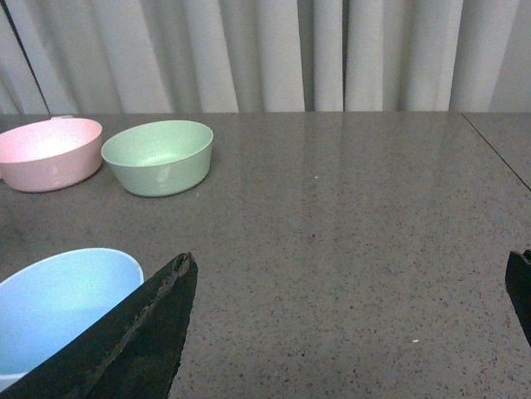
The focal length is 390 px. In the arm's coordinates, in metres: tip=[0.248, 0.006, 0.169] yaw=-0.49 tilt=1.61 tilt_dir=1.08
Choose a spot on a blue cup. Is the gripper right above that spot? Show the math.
Blue cup: pixel (59, 295)
Spot straight below the gripper: below the image
Offset right in the image ≈ -0.151 m
Offset up in the image ≈ 0.078 m
Image right, in the arm's axes = (cos(yaw), sin(yaw)) = (cos(-0.49), sin(-0.49)) = (0.882, -0.471)
Image up, in the arm's axes = (-sin(yaw), cos(yaw)) = (0.471, 0.882)
Move = offset right × image right + offset up × image up = -0.151 × (0.882, -0.471) + 0.078 × (0.471, 0.882) = (-0.096, 0.140) m
New position = tip + move = (0.248, 0.006) + (-0.096, 0.140) = (0.152, 0.146) m
Distance to move = √((-0.096)² + 0.140²) = 0.170 m
Lined up (within 0.02 m)? 0.170 ≥ 0.02, so no
